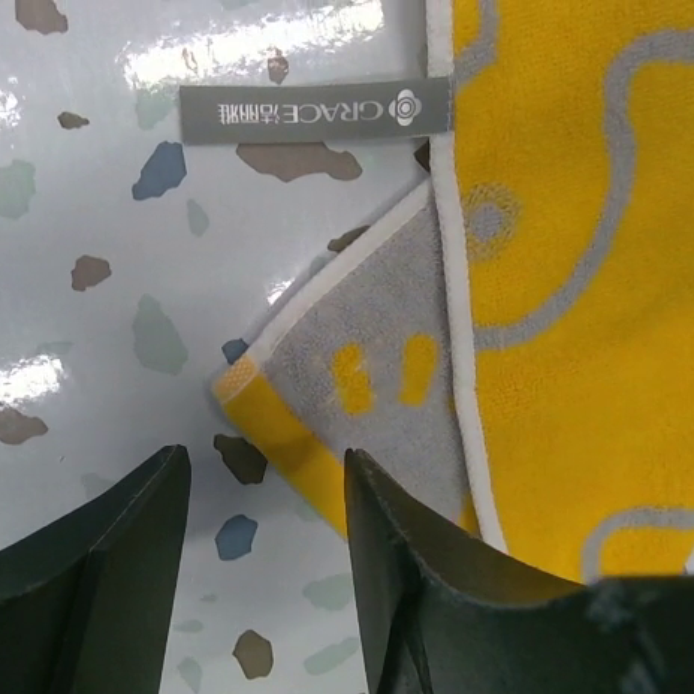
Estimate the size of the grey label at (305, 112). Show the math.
Actual size ≈ 6.5 cm
Endpoints: (180, 117), (451, 107)
Size in the image = √((451 − 180)² + (117 − 107)²) = 271 px
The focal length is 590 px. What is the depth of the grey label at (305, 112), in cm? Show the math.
Distance from the camera = focal length × actual size ÷ size in the image = 590 × 6.5 ÷ 271 = 14.2 cm
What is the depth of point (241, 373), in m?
0.155
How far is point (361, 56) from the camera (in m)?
0.139
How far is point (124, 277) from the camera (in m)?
0.142
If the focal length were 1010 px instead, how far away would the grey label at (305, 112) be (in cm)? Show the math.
Distance from the camera = focal length × actual size ÷ size in the image = 1010 × 6.5 ÷ 271 = 24.2 cm
